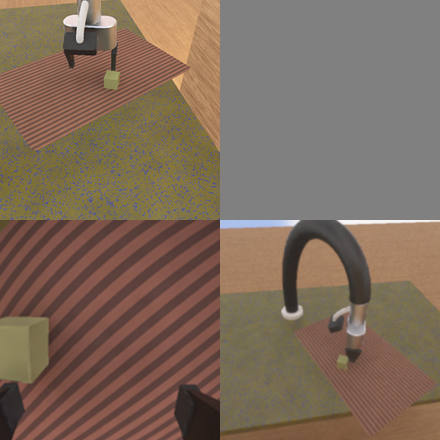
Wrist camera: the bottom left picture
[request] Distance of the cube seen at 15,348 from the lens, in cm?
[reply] 8.8
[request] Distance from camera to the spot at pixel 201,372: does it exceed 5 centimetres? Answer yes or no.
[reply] yes
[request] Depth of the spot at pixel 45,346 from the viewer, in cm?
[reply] 11.4
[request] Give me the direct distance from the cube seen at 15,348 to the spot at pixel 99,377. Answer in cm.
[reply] 6.0
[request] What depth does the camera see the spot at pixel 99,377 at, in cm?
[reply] 12.4
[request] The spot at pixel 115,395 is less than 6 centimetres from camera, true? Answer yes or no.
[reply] no
